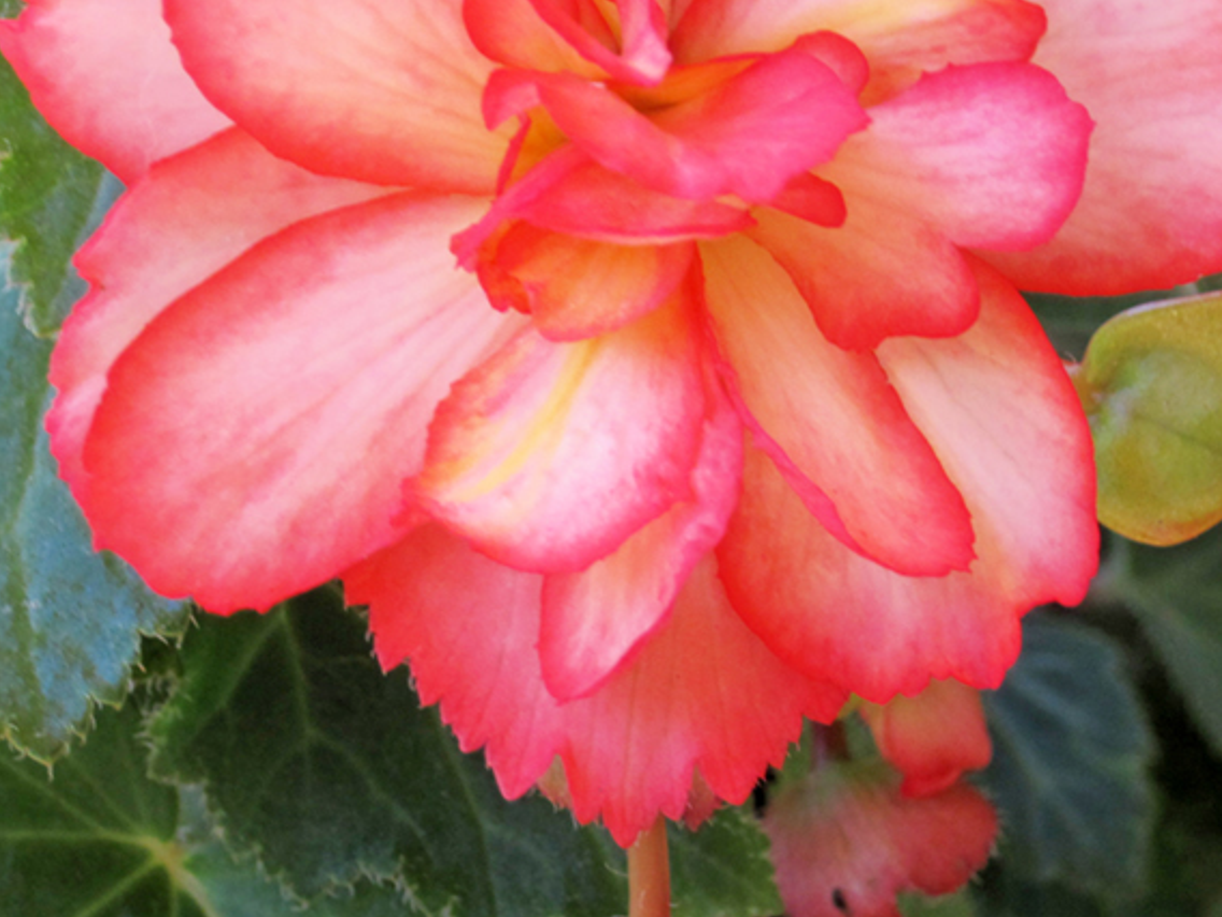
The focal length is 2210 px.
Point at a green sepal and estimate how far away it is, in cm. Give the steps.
Location: (1182, 410)
Endpoints: (1139, 541), (1220, 291)
Size in pixels = √((1220 − 1139)² + (541 − 291)²) = 263 px
True size ≈ 2.0 cm
Depth = focal length × true size ÷ size in pixels = 2210 × 2.0 ÷ 263 = 16.8 cm
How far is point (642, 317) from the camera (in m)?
0.146
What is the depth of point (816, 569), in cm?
15.2
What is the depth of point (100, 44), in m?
0.152
